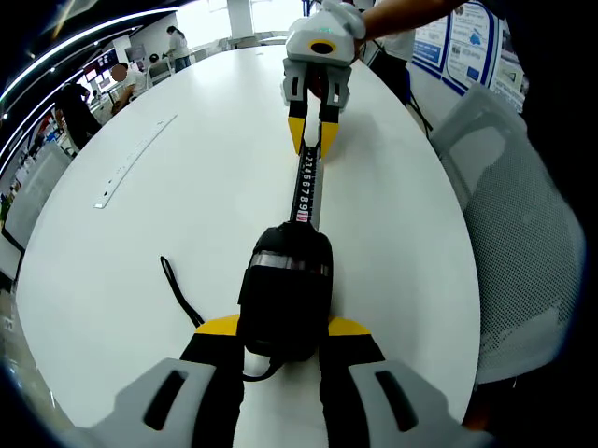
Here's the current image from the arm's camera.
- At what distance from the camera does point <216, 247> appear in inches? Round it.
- 8 in
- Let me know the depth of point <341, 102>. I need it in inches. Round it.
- 8 in
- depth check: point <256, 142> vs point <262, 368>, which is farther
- point <256, 142>
